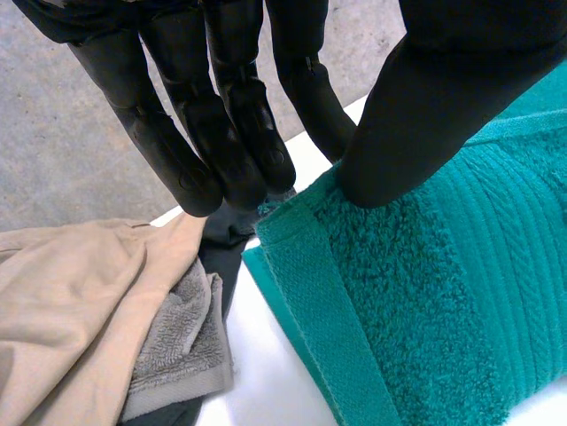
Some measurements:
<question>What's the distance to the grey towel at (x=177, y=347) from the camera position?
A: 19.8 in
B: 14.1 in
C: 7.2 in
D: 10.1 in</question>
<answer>D</answer>
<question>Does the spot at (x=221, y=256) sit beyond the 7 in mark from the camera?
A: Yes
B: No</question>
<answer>A</answer>
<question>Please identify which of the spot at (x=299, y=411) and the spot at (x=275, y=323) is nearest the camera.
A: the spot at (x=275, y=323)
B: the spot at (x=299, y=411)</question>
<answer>B</answer>
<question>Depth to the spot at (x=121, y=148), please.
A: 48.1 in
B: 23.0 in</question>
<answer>B</answer>
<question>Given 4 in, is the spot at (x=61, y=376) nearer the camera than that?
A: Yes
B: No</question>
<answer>B</answer>
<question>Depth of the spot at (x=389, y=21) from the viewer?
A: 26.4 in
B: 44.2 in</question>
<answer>A</answer>
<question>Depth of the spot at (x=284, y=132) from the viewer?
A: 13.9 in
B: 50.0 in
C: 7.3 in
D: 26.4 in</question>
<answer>D</answer>
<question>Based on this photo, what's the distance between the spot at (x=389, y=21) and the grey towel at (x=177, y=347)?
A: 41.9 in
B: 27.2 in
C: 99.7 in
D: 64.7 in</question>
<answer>B</answer>
